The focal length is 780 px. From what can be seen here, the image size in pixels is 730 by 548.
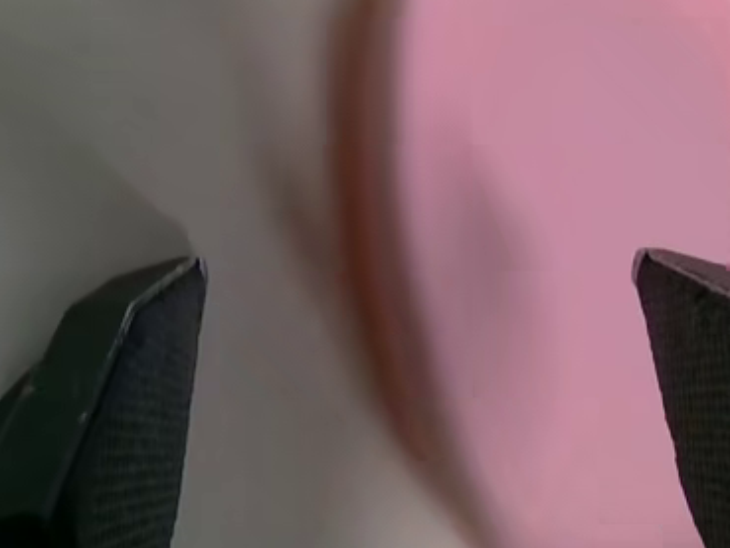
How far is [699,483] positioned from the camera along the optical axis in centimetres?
8.8

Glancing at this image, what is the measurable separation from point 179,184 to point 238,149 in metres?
0.012

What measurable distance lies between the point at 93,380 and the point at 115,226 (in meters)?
0.039

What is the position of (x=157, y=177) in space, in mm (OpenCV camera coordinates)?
(-29, -14, 106)

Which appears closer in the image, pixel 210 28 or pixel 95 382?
pixel 95 382

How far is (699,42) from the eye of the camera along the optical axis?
0.705 ft

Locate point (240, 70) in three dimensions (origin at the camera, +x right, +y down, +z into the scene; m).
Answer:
(-0.019, -0.032, 0.118)

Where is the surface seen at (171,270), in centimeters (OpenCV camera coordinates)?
(-2.2, -0.1, 8.8)

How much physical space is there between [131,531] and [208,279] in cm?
4.4

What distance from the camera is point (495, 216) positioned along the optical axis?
0.134 meters

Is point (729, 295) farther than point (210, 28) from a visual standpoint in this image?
No

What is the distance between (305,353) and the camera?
4.62 inches

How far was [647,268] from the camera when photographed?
4.05 inches

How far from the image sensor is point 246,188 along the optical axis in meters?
0.115

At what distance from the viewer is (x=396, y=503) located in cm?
12.4

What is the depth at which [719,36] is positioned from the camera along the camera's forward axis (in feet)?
0.724

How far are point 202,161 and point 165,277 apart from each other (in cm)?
3.1

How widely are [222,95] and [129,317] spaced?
5.2 cm

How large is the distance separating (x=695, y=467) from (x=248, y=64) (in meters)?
0.083

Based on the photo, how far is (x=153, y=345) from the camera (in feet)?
0.256
